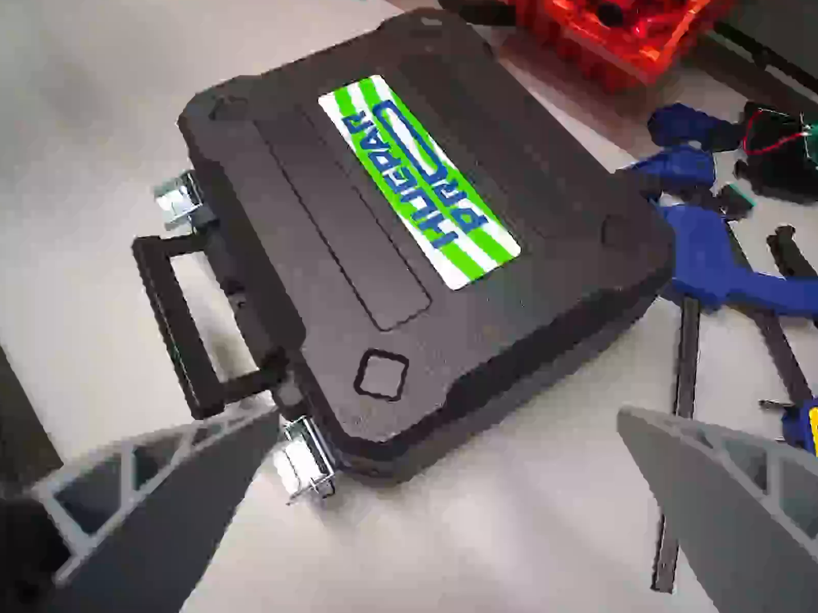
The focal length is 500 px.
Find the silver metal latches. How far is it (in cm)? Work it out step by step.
Pixel: (302, 457)
Edges: (300, 416), (307, 491)
Span in pixels = sqrt((307 - 300)^2 + (491 - 416)^2) = 75 px
Physical span ≈ 3.9 cm
Distance from the camera = focal length * physical span / span in pixels = 500 * 3.9 / 75 = 26.0 cm
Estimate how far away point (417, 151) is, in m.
0.282
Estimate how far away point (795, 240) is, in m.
0.394
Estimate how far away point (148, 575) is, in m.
0.066
